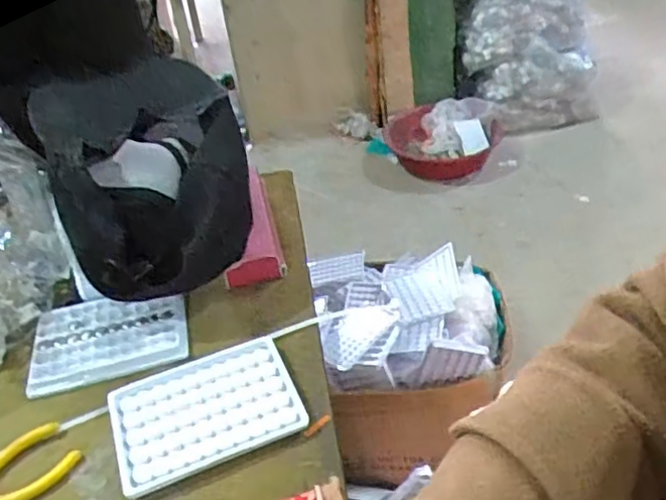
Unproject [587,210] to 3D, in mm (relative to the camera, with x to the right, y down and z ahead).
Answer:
(705, -110, 1782)

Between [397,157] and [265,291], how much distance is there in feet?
4.920

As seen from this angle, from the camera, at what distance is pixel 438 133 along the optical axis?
2.001m

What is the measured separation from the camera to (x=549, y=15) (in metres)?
1.907

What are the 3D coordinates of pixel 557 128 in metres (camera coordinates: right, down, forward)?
(0.708, -0.383, 2.033)

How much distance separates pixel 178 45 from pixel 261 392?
1.687 metres

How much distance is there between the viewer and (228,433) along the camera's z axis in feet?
1.469

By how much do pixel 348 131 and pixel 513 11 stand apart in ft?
2.117

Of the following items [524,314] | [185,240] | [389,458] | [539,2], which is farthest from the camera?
[539,2]

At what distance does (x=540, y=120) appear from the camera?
2024 millimetres

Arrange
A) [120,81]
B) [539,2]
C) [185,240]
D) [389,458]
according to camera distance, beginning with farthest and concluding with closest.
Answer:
[539,2] → [389,458] → [120,81] → [185,240]

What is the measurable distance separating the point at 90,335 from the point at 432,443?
2.230 feet

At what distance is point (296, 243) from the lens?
615 mm

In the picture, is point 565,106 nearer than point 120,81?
No

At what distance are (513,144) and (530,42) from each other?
29.8cm

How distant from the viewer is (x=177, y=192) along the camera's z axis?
0.532m

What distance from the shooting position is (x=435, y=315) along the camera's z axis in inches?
40.09

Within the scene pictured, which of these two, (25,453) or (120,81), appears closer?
(25,453)

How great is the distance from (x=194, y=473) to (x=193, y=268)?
0.167m

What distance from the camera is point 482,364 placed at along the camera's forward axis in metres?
0.972

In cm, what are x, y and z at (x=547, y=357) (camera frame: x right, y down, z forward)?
(10.8, 5.4, 32.6)

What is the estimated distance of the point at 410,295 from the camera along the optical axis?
106.0 centimetres

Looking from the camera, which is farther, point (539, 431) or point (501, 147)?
point (501, 147)
